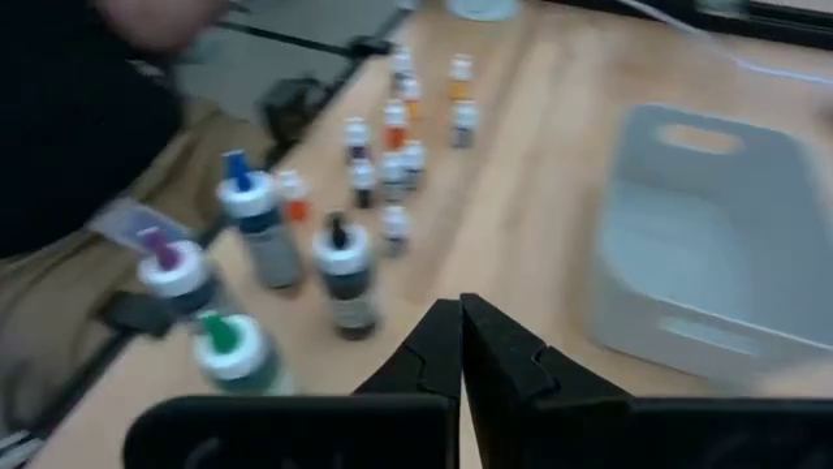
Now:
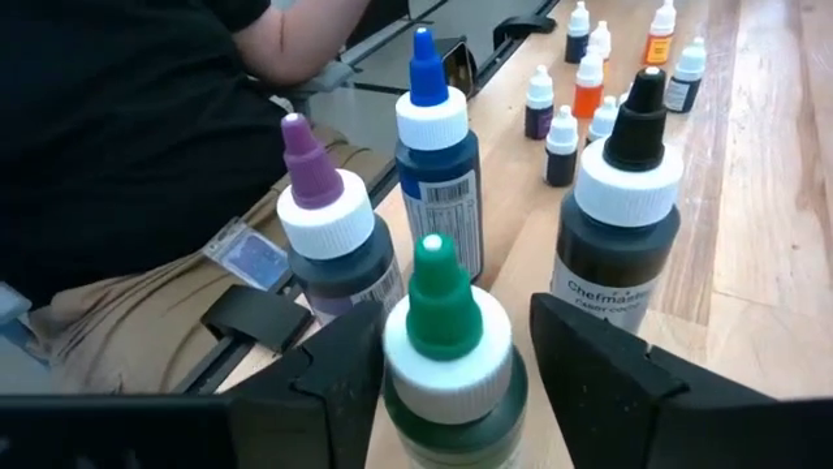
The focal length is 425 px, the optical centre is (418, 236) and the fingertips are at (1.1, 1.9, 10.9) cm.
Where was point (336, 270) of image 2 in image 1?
[180, 301]
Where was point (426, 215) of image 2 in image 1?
[251, 249]
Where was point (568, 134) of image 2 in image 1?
[367, 177]
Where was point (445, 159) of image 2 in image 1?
[257, 221]
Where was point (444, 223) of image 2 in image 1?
[262, 254]
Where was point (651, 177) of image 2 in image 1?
[346, 253]
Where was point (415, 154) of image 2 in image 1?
[237, 218]
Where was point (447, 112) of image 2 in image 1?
[255, 197]
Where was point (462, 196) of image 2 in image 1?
[270, 240]
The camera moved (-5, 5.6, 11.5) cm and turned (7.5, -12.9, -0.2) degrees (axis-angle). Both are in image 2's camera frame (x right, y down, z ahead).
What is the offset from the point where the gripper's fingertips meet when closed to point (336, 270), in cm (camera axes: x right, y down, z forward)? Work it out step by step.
In image 1: (180, 301)
Lens distortion: small
Corrected for the turn = (180, 301) rotated by (-7.5, 12.9, 0.2) degrees = (289, 350)
Shift in y = 350 - 270 = 80 px
Pixels from centre = 350 - 236 = 114 px
Depth = (focal length * move down - pixels from centre * move ahead) / shift = (425 * 5.6 - 114 * 11.5) / 80 = (2380 - 1311) / 80 = 1069 / 80 = 13.4 cm
Right of the camera = (x - centre x) * depth / focal length = (336 - 418) * 13.4 / 425 = -2.6 cm
Down from the camera = (y - centre y) * depth / focal length = (270 - 236) * 13.4 / 425 = 1.1 cm
From the fingertips = (right, down, depth) - fingertips = (-2.6, 1.1, 13.4) - (1.1, 1.9, 10.9) = (-3.7, -0.8, 2.5) cm
Is that point where the fingertips would close? no
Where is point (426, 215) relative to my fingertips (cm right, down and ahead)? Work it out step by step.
In image 1: (251, 249)
Lens distortion: small
Corrected for the turn = (251, 249) rotated by (-7.5, 12.9, 0.2) degrees = (353, 303)
Shift in y = 303 - 215 = 88 px
Pixels from centre = 303 - 236 = 67 px
Depth = (focal length * move down - pixels from centre * move ahead) / shift = (425 * 5.6 - 67 * 11.5) / 88 = (2380 - 770.5) / 88 = 1609.5 / 88 = 18.3 cm
Right of the camera = (x - centre x) * depth / focal length = (426 - 418) * 18.3 / 425 = 0.3 cm
Down from the camera = (y - centre y) * depth / focal length = (215 - 236) * 18.3 / 425 = -0.9 cm
From the fingertips = (right, down, depth) - fingertips = (0.3, -0.9, 18.3) - (1.1, 1.9, 10.9) = (-0.8, -2.8, 7.4) cm
Is that point where the fingertips would close? no
